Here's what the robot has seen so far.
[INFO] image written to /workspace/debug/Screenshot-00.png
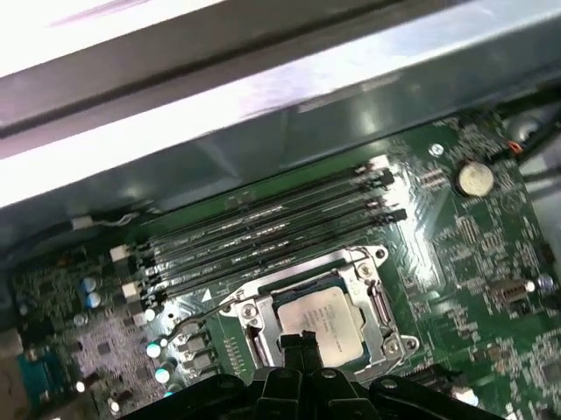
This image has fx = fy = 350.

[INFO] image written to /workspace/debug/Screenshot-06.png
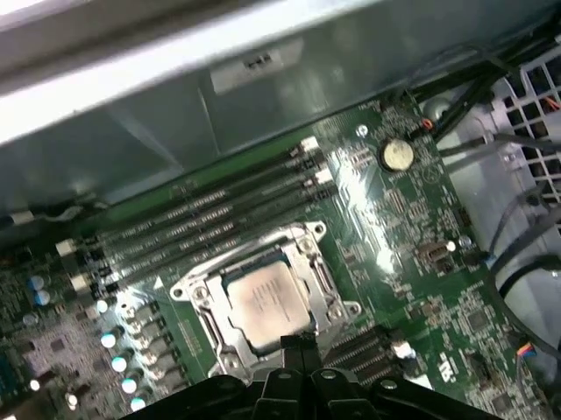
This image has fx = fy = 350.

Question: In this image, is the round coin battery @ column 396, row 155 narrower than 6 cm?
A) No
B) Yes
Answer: B

